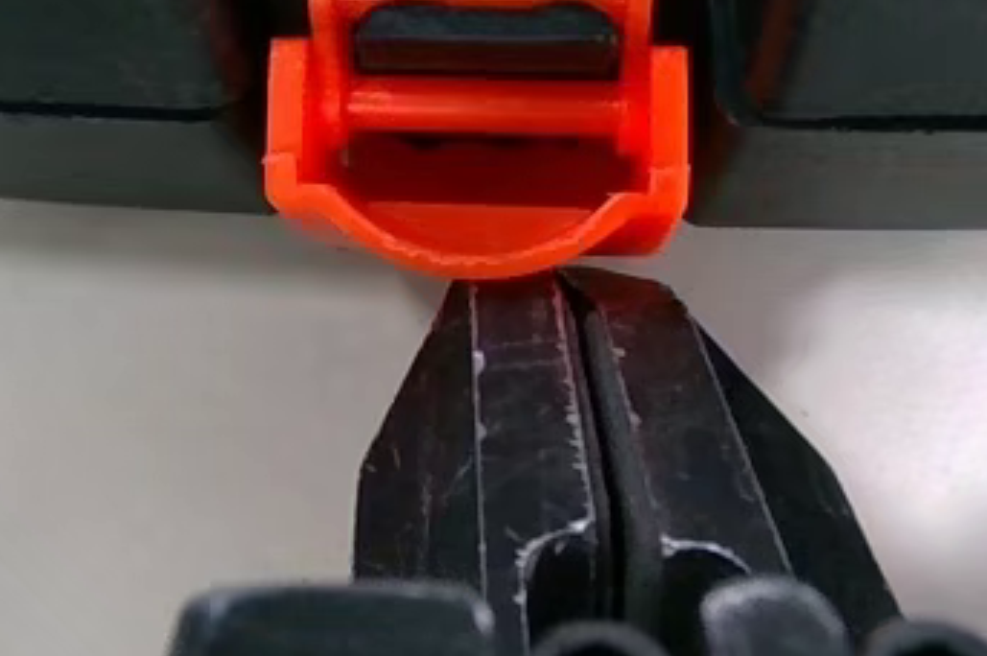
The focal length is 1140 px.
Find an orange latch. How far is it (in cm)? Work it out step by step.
Location: (450, 176)
Edge pixels: (269, 109), (686, 113)
Apparent size = sqrt((686 - 269)**2 + (113 - 109)**2) = 417 px
Real size ~ 2.6 cm
Depth = focal length * real size / apparent size = 1140 * 2.6 / 417 = 7.1 cm
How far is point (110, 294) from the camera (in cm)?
10.7
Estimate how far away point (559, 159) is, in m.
0.078
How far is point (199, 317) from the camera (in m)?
0.105
